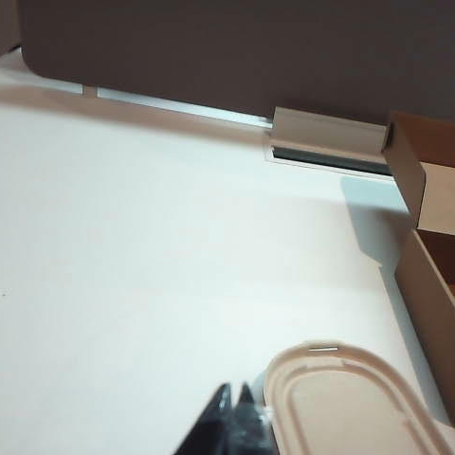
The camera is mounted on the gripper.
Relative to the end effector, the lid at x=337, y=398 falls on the right.
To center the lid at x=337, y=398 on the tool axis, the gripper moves 5.3 cm right and 18.6 cm down.
